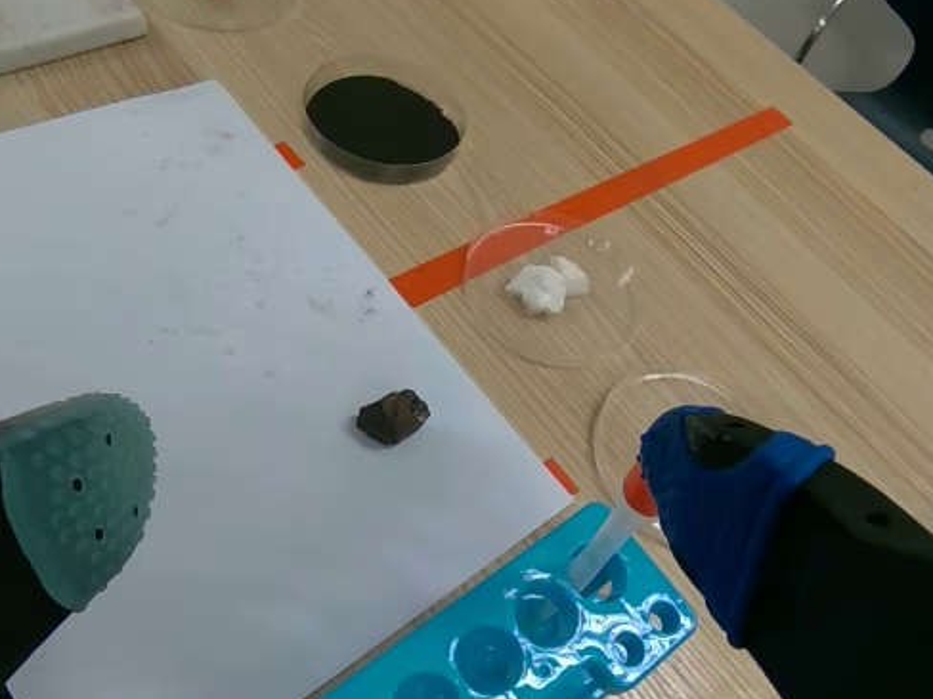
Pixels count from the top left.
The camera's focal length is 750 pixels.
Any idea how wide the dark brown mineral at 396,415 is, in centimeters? 1.9 centimeters
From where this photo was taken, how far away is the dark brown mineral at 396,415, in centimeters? 30.3 centimeters
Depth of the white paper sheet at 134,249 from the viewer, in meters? 0.337 meters
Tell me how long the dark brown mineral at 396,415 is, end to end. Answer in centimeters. 2.8 centimeters
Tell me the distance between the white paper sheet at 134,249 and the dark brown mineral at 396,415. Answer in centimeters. 14.8 centimeters
